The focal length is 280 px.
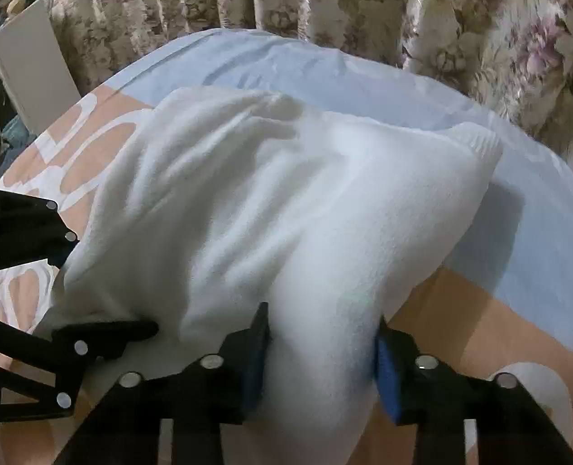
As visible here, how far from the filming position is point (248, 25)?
56.3 cm

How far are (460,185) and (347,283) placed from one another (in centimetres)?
8.8

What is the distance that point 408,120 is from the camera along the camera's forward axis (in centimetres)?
24.0

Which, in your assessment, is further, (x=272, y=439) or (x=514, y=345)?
(x=514, y=345)

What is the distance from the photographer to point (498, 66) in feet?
1.077

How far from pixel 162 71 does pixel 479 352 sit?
47.7 centimetres

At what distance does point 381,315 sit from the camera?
3.97 inches

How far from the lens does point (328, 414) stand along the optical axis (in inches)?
3.20

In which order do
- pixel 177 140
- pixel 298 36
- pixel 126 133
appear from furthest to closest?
pixel 298 36 → pixel 126 133 → pixel 177 140

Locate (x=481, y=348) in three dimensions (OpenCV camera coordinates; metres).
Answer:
(0.113, 0.068, 0.124)

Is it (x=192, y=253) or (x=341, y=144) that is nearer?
(x=192, y=253)

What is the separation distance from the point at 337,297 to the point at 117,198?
11.8 cm

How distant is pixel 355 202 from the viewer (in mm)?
124

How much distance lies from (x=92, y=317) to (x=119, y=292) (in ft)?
0.072

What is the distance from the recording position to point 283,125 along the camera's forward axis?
165 millimetres

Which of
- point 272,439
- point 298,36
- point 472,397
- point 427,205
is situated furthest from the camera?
point 298,36

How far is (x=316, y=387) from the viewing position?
86mm

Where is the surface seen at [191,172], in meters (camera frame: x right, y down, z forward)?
(-0.049, -0.031, 0.136)

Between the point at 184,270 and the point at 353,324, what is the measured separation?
0.086 metres

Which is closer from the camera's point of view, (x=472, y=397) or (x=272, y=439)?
(x=472, y=397)

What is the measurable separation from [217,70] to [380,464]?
0.421 meters

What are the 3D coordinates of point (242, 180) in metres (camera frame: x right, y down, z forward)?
(-0.024, -0.028, 0.147)

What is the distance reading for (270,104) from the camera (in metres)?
0.170
